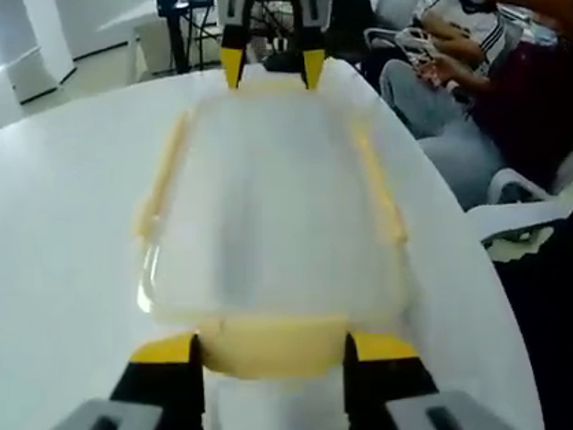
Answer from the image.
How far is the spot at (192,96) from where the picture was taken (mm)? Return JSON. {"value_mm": 436}
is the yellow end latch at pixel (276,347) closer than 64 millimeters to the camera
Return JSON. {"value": false}
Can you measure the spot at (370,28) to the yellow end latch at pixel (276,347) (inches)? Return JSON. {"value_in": 69.4}
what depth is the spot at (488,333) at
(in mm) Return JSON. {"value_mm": 183}
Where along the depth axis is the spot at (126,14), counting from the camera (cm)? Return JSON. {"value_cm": 161.9}
